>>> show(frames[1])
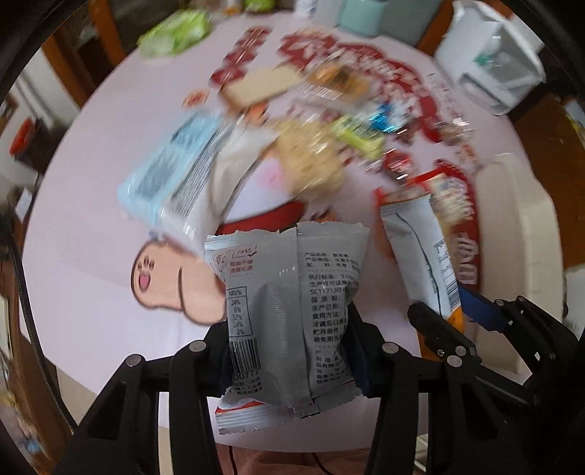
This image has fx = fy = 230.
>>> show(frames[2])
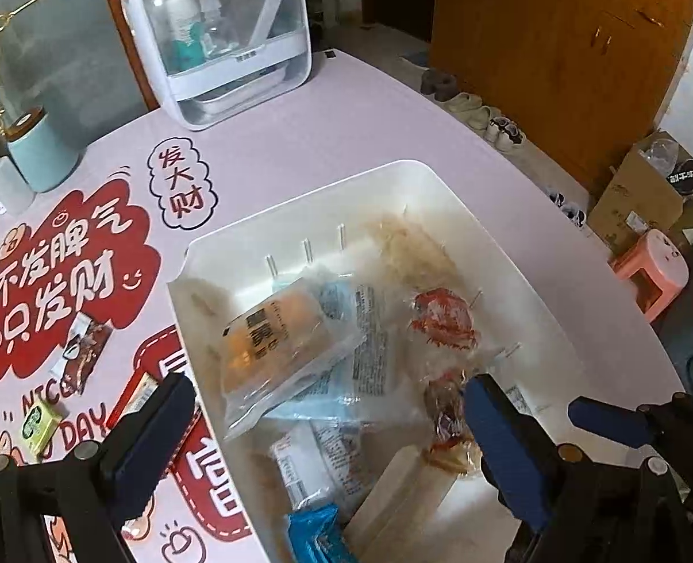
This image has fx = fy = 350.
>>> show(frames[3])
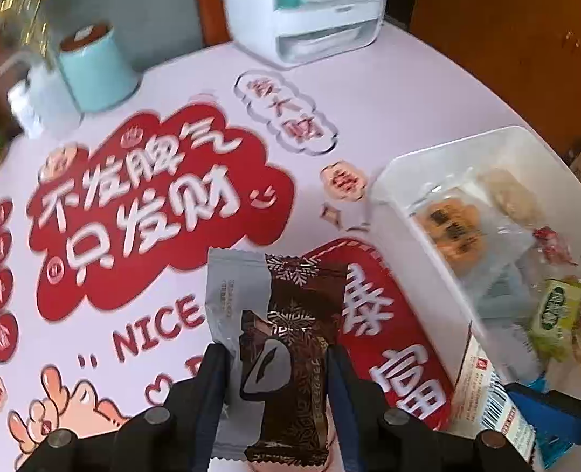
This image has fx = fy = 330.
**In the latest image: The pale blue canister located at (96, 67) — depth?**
39.6 cm

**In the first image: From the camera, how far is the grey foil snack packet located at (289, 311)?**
8.6 cm

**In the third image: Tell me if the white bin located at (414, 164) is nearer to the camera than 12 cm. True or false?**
False

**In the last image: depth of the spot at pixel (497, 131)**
31.0 cm

